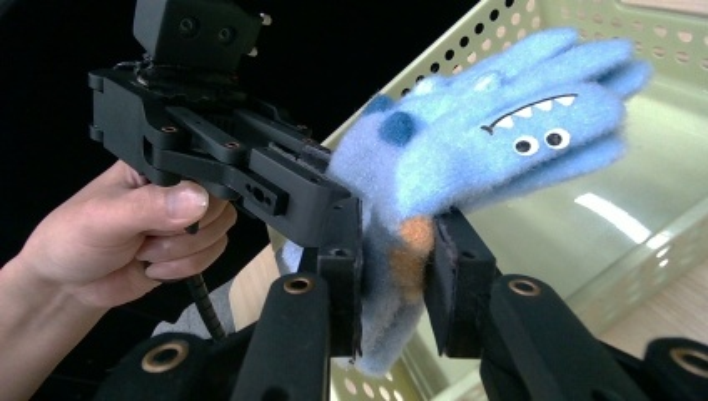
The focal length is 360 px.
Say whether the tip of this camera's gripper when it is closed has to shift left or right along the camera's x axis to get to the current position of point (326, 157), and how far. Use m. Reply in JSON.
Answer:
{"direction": "left", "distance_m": 0.020}

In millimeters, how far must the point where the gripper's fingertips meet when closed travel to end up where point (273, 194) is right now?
38

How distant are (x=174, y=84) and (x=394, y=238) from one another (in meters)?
0.137

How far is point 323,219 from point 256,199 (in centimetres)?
2.7

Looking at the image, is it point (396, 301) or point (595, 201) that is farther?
point (595, 201)

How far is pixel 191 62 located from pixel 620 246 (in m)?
0.257

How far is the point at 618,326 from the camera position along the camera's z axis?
0.634 feet

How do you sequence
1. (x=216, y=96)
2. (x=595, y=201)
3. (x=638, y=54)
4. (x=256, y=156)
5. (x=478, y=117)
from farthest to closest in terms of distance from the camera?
1. (x=638, y=54)
2. (x=595, y=201)
3. (x=216, y=96)
4. (x=256, y=156)
5. (x=478, y=117)

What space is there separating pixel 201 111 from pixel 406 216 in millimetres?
126

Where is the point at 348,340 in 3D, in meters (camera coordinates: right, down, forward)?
(-0.001, 0.028, 0.073)

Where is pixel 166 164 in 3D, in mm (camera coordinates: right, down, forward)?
(-65, -12, 126)

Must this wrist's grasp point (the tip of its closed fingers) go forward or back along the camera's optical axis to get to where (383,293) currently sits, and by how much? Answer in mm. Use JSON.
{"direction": "back", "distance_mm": 24}

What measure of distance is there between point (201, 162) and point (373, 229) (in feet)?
0.230

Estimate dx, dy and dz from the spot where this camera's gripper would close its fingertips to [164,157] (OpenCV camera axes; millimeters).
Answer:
(-74, -21, 13)

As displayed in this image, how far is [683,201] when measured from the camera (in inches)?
8.09

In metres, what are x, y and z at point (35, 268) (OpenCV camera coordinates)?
(-0.165, 0.035, 0.187)

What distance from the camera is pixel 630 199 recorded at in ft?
0.727

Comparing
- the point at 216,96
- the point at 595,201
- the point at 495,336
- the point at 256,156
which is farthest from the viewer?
the point at 595,201

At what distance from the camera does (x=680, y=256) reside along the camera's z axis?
6.46 inches

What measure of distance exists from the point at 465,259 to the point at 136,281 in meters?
0.198

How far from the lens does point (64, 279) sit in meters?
0.188

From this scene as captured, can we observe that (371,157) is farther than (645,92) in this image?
No

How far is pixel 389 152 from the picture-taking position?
0.322 ft

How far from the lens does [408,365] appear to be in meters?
0.241

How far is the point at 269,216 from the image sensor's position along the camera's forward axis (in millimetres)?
127

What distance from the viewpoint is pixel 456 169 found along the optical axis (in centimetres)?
8.5

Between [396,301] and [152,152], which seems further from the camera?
[152,152]
